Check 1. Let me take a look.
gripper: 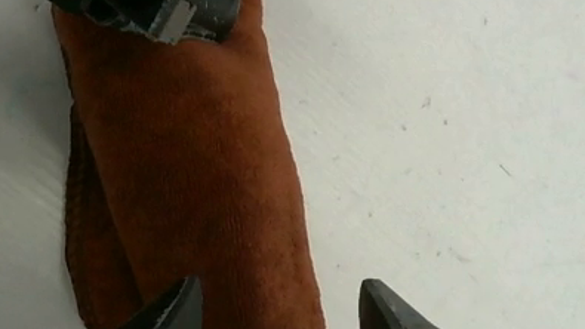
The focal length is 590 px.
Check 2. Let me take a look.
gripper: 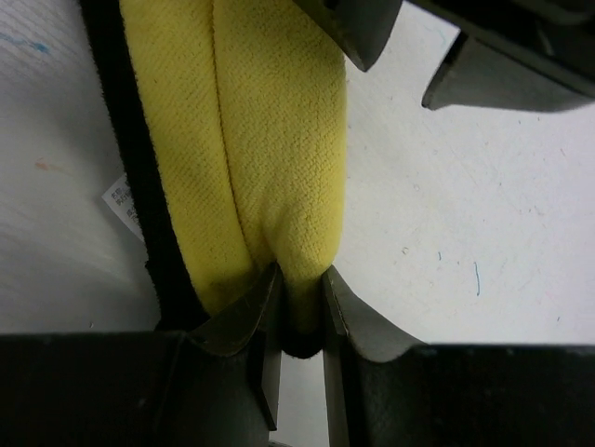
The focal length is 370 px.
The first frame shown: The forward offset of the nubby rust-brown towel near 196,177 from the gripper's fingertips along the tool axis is four centimetres.
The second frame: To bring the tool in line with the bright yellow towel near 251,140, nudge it left.
